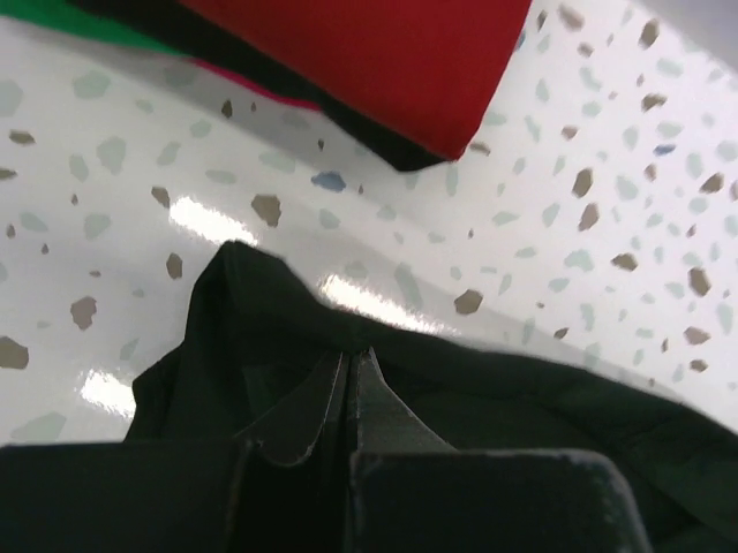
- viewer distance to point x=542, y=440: 27.9 cm.
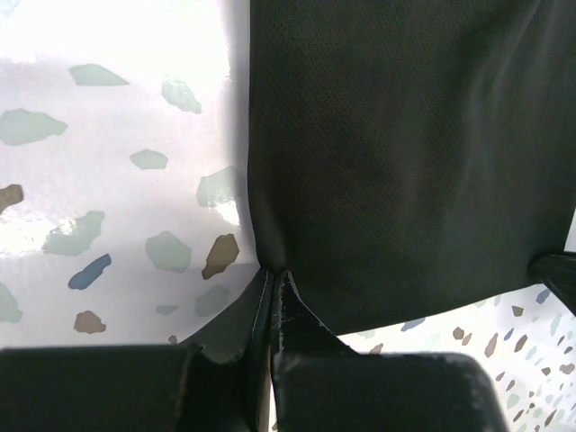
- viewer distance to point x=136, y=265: 12.7 cm.
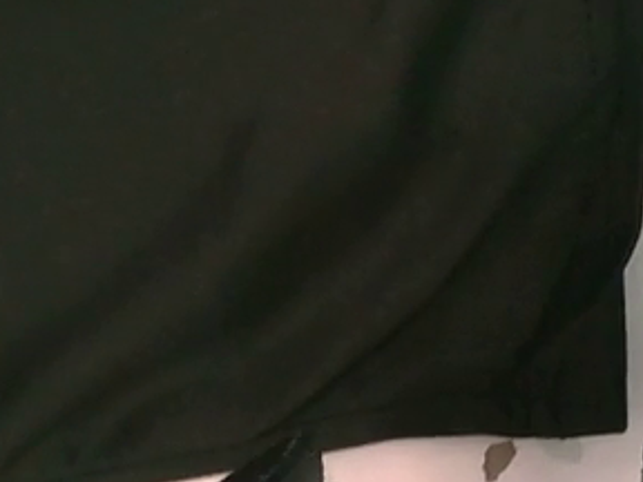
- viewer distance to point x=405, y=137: 16.9 cm.
